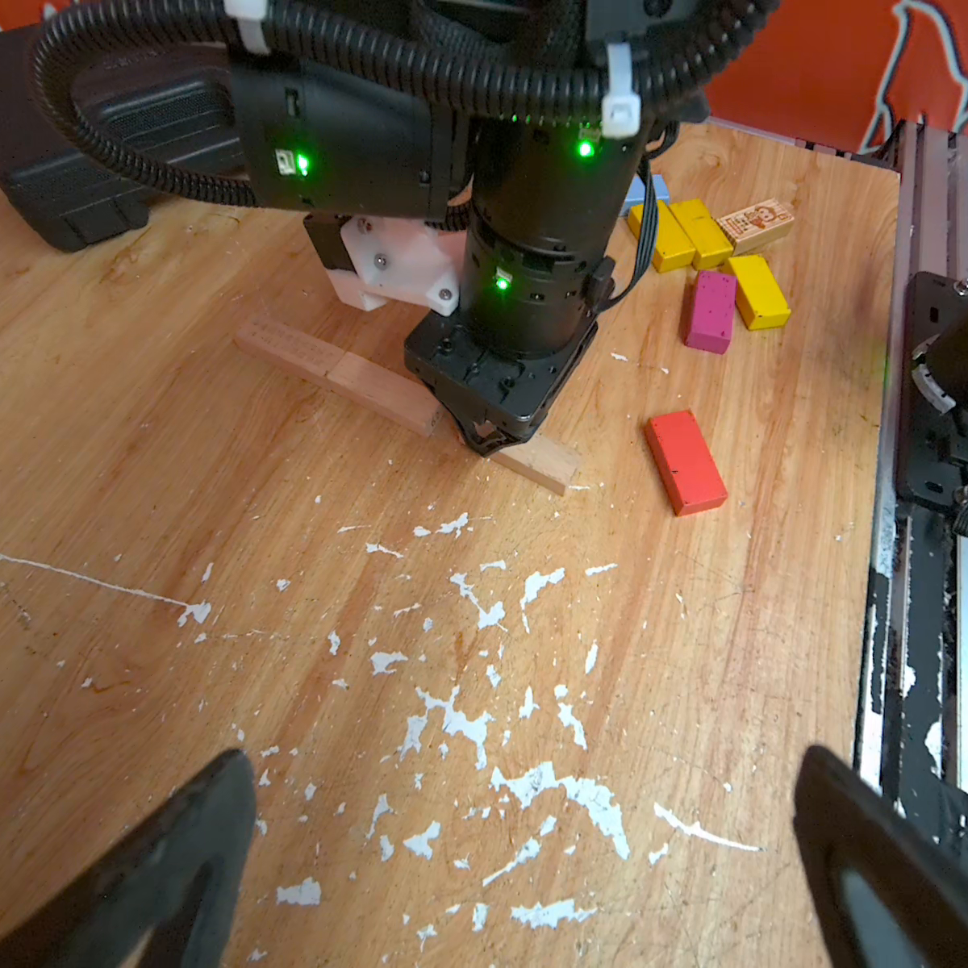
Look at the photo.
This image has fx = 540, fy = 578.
am i left of the red block near x=685, y=461 yes
From where this photo was taken, how far away is the red block near x=685, y=461? (Unit: cm) Reply in plain English. I'd say 33.6 cm.
